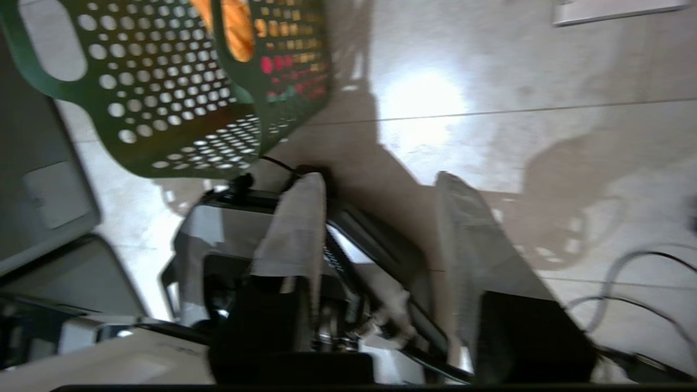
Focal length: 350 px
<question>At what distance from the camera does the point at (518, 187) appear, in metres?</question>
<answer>Its depth is about 0.659 metres.</answer>
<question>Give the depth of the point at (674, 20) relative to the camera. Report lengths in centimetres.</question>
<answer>The camera is 51.6 centimetres from the point at (674, 20).</answer>
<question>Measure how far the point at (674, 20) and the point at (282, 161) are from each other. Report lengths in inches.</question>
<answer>~28.0 inches</answer>
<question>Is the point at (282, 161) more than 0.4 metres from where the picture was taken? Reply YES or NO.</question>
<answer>YES.</answer>
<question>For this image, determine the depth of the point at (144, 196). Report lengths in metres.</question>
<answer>Close to 0.971 metres.</answer>
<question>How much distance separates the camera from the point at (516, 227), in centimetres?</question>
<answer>It's roughly 68.0 centimetres from the lens.</answer>
